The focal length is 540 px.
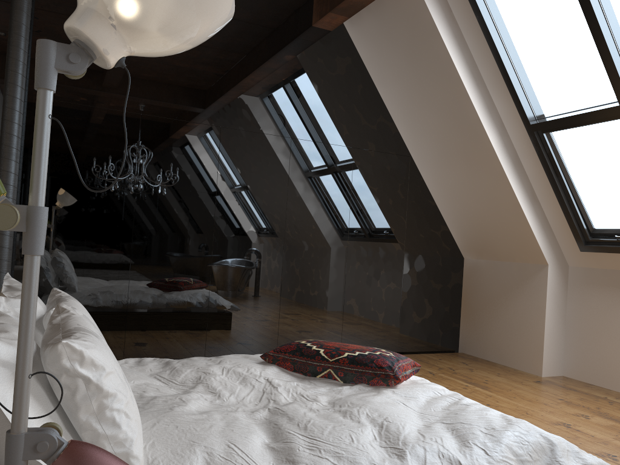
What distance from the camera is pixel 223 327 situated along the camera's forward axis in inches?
183

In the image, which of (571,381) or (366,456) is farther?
(571,381)

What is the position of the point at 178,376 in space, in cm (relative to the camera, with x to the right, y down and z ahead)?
(-60, 66, 245)

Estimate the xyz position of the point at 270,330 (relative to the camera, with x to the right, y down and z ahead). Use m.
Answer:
(-0.35, 0.88, 4.83)

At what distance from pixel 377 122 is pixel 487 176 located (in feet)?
3.95

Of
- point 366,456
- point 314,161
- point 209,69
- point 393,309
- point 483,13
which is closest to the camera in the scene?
point 366,456

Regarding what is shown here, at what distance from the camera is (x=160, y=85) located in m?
4.40

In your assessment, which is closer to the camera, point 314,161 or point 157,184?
point 157,184

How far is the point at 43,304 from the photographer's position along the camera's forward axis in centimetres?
230

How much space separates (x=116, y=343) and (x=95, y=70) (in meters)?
2.15

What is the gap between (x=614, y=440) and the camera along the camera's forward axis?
3.19 m

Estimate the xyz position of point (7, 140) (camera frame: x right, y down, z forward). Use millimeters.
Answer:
(-2093, -639, 3716)

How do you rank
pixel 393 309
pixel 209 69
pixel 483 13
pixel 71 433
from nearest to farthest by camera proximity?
1. pixel 71 433
2. pixel 483 13
3. pixel 209 69
4. pixel 393 309

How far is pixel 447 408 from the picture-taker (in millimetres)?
2286

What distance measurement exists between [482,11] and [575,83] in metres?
0.88

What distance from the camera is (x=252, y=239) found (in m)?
4.75

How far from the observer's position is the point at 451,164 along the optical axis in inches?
199

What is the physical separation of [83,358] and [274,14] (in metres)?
4.17

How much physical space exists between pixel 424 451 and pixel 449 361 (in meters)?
3.62

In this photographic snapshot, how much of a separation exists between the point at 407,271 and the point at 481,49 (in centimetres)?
223

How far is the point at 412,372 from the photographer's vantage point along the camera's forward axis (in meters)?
2.78

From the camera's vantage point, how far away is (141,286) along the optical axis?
4.35m

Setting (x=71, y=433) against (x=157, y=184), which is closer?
(x=71, y=433)
